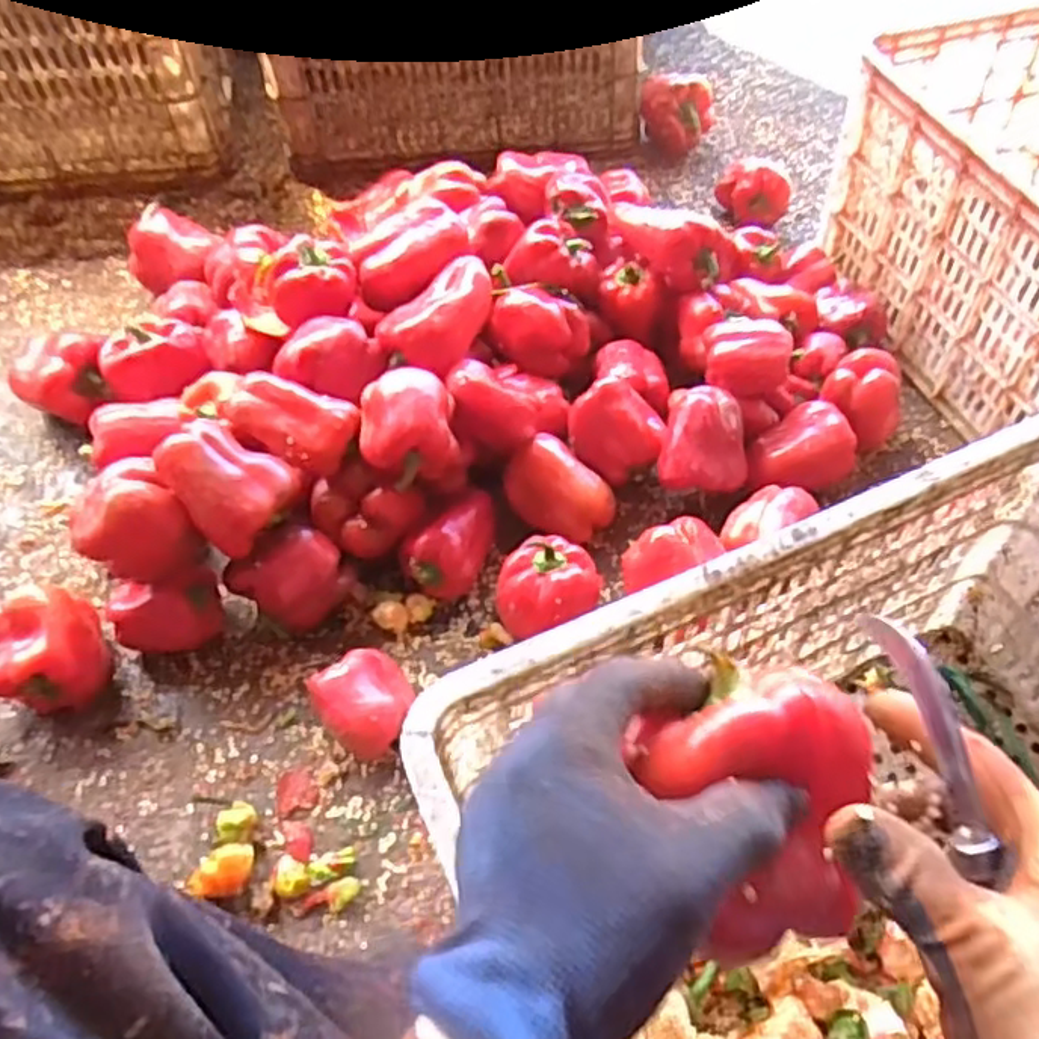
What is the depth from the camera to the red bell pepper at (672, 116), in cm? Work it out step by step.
Edge pixels: (674, 73), (674, 160)
Actual size across the view ≈ 12.1 cm
Size in the image = 160 − 73 = 87 px
Focal length ≈ 880 px
Depth = focal length × actual size / size in the image = 880 × 12.1 / 87 = 122.4 cm
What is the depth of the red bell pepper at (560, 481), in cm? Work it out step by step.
Edge pixels: (514, 454), (597, 532)
Actual size across the view ≈ 10.9 cm
Size in the image = √((597 − 514)² + (532 − 454)²) = 114 px
Depth = focal length × actual size / size in the image = 880 × 10.9 / 114 = 84.1 cm
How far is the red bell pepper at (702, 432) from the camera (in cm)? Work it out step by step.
Edge pixels: (702, 384), (702, 492)
Actual size across the view ≈ 10.2 cm
Size in the image = 492 − 384 = 108 px
Depth = focal length × actual size / size in the image = 880 × 10.2 / 108 = 83.1 cm
